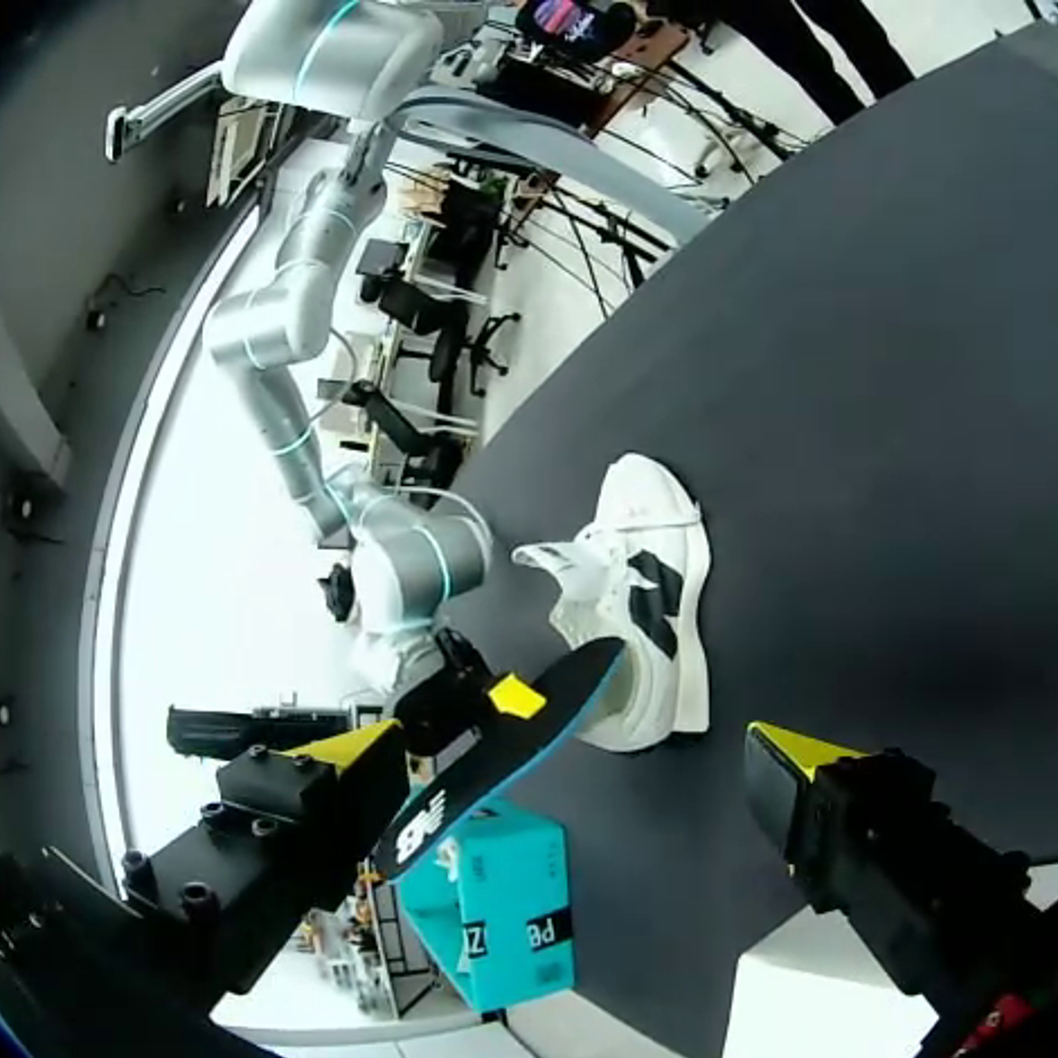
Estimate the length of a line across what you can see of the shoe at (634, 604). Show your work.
Actual size ≈ 14.1 cm
Endpoints: (558, 632), (702, 580)
Apparent size = √((702 − 558)² + (632 − 580)²) = 153 px
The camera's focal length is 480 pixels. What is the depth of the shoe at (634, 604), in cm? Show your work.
Depth = focal length × actual size / apparent size = 480 × 14.1 / 153 = 44.2 cm
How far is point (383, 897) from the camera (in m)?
2.630
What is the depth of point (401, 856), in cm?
25.8
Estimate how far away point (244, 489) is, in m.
2.841
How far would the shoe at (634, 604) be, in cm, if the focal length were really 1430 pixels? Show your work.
Depth = focal length × actual size / apparent size = 1430 × 14.1 / 153 = 131.8 cm
